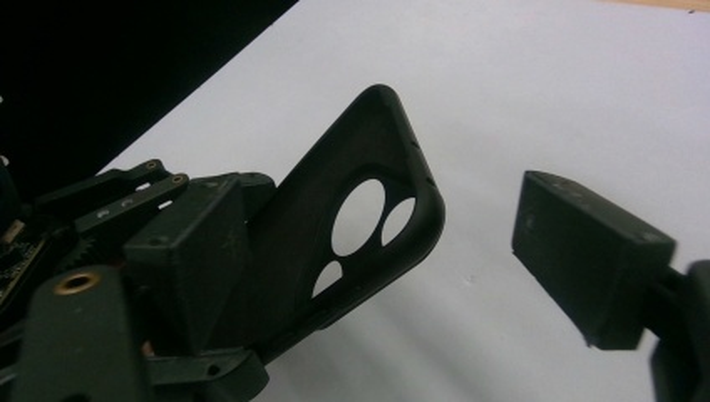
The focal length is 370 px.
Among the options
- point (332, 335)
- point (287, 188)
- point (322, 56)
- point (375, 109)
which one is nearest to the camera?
point (375, 109)

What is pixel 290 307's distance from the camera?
13.8cm

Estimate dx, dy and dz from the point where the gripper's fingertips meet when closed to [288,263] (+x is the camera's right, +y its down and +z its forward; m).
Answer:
(-0.036, 0.019, 0.038)

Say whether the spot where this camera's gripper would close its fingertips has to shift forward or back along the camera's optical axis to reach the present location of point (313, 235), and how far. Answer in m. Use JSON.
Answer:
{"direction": "forward", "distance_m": 0.032}

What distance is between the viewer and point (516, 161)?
0.785ft

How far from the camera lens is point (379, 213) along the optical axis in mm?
255

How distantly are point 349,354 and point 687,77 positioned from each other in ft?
0.887

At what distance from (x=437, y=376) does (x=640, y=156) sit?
17.2 centimetres

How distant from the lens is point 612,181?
0.209m

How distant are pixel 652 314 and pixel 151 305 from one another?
9.4cm

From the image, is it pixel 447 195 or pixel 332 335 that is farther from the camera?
pixel 447 195

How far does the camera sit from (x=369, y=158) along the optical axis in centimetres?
13.0

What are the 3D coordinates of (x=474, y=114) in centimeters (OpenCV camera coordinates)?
(9.1, -6.5, 27.4)

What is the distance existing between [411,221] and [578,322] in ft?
0.141

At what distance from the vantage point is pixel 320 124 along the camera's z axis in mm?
332

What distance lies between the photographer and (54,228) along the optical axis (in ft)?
0.480

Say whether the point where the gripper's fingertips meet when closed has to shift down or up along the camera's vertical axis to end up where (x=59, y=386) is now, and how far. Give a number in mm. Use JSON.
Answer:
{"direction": "down", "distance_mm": 17}

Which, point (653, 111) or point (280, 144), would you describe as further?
point (280, 144)

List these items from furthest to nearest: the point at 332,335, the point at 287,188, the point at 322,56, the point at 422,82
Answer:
the point at 322,56 > the point at 422,82 > the point at 332,335 > the point at 287,188

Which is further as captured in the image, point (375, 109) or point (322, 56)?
point (322, 56)

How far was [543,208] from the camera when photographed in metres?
0.091

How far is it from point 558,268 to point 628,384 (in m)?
0.121

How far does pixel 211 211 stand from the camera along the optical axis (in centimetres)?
8.1

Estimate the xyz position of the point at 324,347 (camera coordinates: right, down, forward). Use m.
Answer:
(-0.018, 0.088, 0.218)

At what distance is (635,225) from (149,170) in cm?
19.1

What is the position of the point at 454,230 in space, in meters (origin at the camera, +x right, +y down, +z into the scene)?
(0.063, 0.019, 0.229)

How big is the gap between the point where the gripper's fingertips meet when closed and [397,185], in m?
0.012
